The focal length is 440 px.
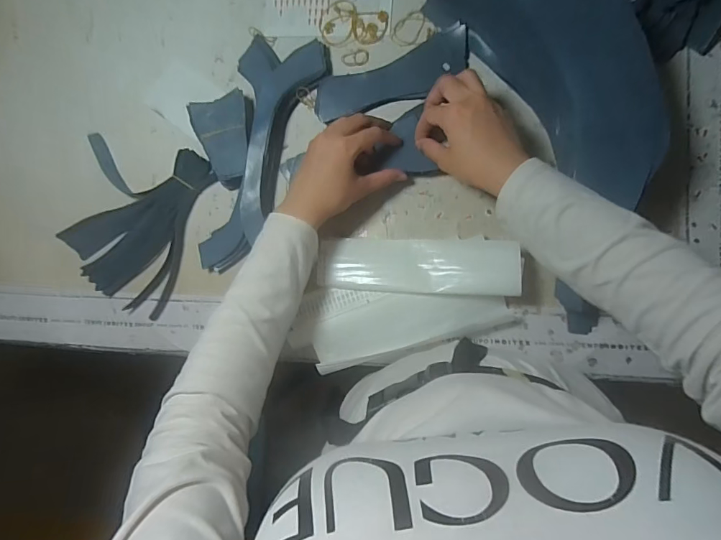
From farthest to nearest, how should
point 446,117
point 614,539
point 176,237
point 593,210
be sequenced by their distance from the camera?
point 176,237 > point 446,117 > point 593,210 > point 614,539

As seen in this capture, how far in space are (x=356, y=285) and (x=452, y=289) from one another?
0.10m

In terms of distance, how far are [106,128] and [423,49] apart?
0.39 m

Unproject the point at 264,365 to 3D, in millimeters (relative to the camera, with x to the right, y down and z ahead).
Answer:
(-83, 83, 381)

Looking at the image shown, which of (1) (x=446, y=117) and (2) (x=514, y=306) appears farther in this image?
(2) (x=514, y=306)

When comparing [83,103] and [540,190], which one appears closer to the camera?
[540,190]

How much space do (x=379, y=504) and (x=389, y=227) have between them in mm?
334

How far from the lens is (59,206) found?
52.1cm

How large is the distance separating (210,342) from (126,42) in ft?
1.34

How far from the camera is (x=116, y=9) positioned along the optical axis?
1.765ft

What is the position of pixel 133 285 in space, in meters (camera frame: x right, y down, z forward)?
(-0.268, 0.018, 0.520)

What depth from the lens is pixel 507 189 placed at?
0.37 meters

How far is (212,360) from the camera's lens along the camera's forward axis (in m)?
0.36

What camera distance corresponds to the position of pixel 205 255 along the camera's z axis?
1.636 feet

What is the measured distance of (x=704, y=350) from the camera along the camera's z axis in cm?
29.6

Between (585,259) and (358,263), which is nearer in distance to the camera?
(585,259)

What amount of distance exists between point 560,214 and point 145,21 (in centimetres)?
52.7

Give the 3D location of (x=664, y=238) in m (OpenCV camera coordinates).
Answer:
(0.220, -0.023, 0.318)

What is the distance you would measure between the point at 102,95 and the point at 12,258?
22.7 cm

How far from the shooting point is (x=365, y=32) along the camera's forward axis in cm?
49.4

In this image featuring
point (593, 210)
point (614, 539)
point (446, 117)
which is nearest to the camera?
point (614, 539)

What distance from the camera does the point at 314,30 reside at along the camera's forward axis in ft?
1.66

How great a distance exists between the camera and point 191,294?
0.52m
